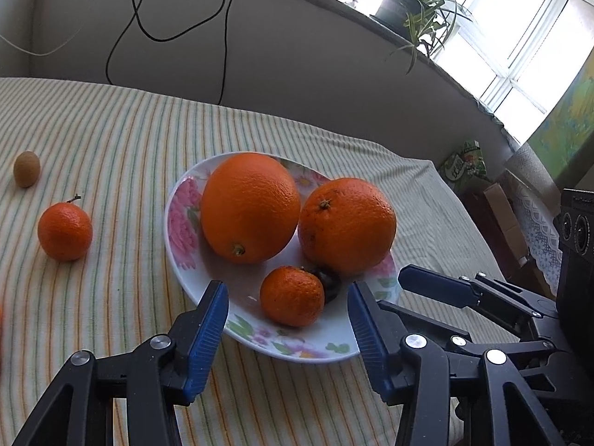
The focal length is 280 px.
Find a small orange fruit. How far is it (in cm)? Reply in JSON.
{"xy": [292, 295], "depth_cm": 15.1}
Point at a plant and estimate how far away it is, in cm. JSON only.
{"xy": [431, 26], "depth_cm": 40.0}
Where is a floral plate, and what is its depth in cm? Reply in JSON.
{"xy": [328, 339], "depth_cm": 15.6}
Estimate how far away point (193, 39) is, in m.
0.408
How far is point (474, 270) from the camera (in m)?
0.331
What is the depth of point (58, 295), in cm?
11.8
